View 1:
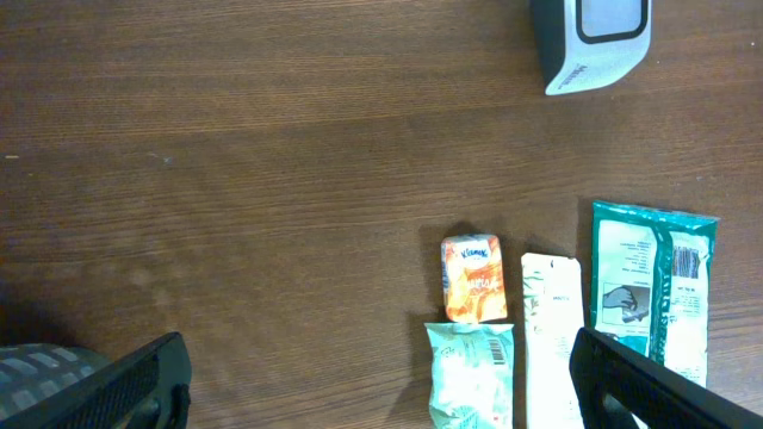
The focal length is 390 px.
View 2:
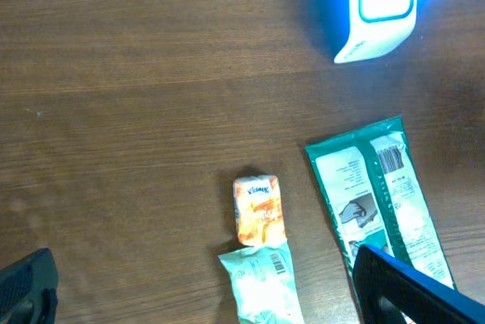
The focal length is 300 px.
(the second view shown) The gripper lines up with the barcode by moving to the right.
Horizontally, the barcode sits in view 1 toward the right.
